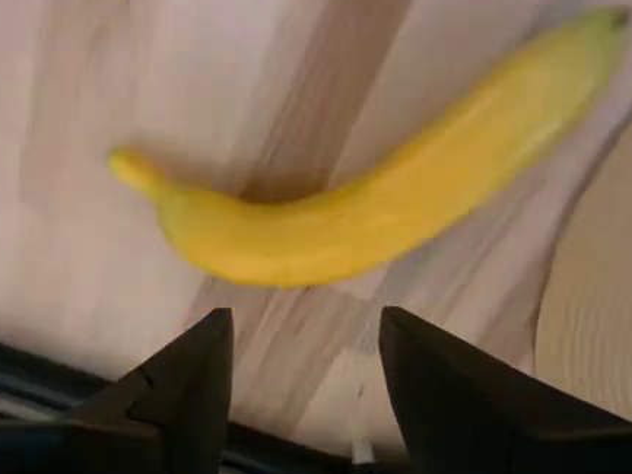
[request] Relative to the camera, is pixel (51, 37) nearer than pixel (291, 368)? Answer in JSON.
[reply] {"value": true}
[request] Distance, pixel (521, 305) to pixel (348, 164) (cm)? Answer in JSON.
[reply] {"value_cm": 11.1}
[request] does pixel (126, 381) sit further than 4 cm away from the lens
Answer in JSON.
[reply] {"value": true}
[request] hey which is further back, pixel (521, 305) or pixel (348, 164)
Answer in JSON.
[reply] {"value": "pixel (521, 305)"}
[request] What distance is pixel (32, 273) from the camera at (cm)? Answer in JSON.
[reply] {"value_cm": 22.5}
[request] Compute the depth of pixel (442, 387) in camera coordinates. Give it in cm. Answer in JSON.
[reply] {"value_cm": 7.8}
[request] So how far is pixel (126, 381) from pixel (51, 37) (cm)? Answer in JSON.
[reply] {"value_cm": 17.0}
